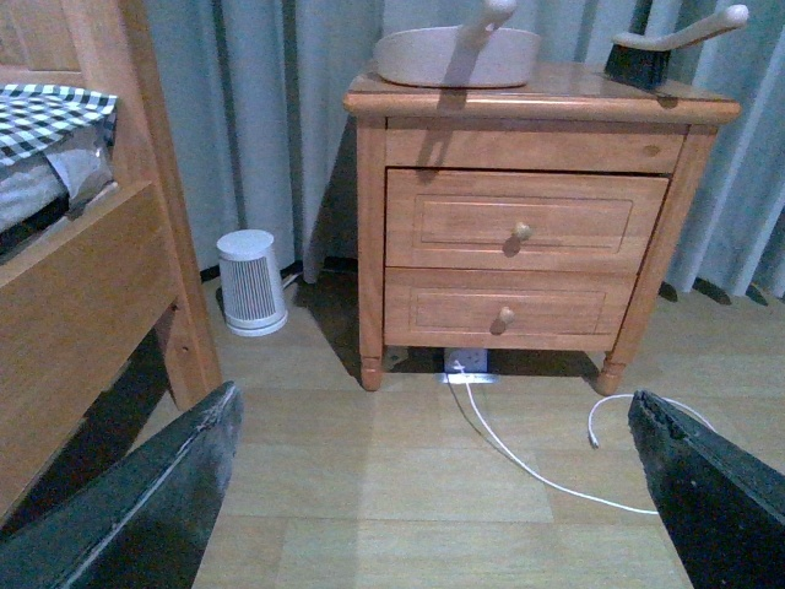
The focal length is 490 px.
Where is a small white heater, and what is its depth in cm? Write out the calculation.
Pixel: (253, 282)
Edges: (242, 229), (259, 335)
Apparent size = sqrt((259 - 242)**2 + (335 - 229)**2) = 107 px
Physical size ~ 20.9 cm
Distance from the camera = focal length * physical size / apparent size = 490 * 20.9 / 107 = 95.7 cm
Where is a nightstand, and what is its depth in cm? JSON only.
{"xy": [529, 233], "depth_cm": 68.2}
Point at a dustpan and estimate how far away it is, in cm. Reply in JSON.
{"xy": [458, 54], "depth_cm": 57.9}
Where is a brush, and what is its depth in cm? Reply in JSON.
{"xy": [670, 44], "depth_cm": 58.7}
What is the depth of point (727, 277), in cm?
95.9
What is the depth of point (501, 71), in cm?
59.5
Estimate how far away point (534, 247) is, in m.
0.701
